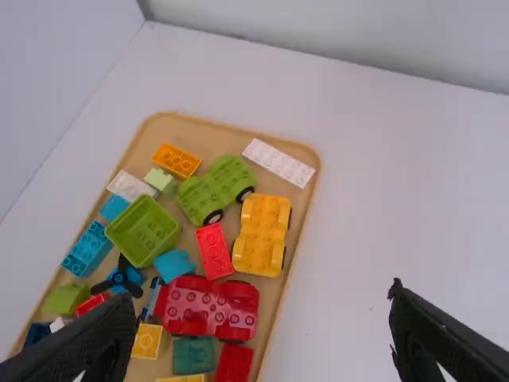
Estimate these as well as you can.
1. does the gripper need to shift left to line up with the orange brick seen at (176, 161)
Yes
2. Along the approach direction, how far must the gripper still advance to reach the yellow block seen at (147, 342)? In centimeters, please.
Still 14.8 cm.
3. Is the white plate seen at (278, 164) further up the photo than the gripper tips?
Yes.
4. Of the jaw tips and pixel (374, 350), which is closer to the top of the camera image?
The jaw tips are closer to the top edge than pixel (374, 350).
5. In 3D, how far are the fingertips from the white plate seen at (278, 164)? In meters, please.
I estimate 0.321 m.
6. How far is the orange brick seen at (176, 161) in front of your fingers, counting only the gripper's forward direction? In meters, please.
Still 0.316 m.
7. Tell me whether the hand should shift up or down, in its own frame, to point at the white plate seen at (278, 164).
In the gripper's frame, the vertical direction toward the white plate seen at (278, 164) is down.
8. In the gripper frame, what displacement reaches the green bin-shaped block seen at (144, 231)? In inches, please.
The gripper should go 5.5 in to the left, 5.1 in down and 9.4 in forward.
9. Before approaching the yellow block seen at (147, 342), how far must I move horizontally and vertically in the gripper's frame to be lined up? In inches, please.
The sideways and vertical offset from the gripper's axis to the yellow block seen at (147, 342) is 4.6 in to the left and 8.1 in down.
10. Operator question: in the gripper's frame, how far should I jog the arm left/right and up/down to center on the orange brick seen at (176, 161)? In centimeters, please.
Aligning the claw with the orange brick seen at (176, 161) in the gripper frame takes 11.1 cm to the left and 6.8 cm down.
